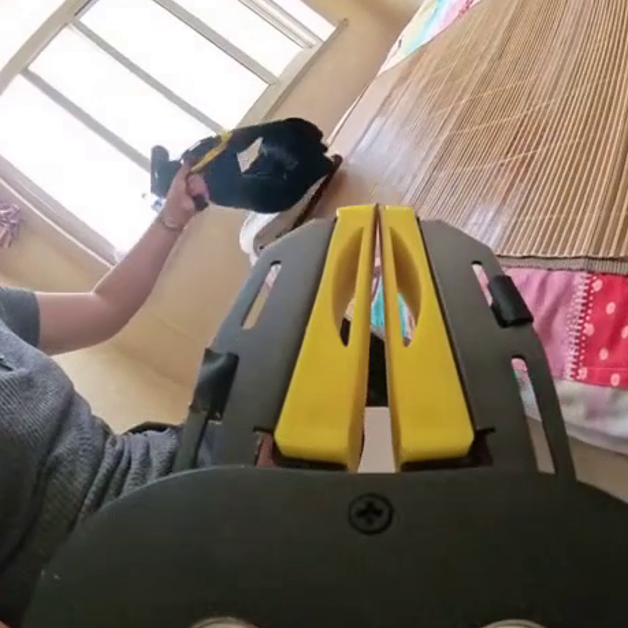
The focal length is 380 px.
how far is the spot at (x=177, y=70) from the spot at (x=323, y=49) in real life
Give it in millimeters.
About 890 millimeters, straight-line.
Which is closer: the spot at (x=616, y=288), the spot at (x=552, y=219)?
Going with the spot at (x=616, y=288).
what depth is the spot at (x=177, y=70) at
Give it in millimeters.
Around 1864 millimeters.
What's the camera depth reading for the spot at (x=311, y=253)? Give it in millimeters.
Maybe 98 millimeters.
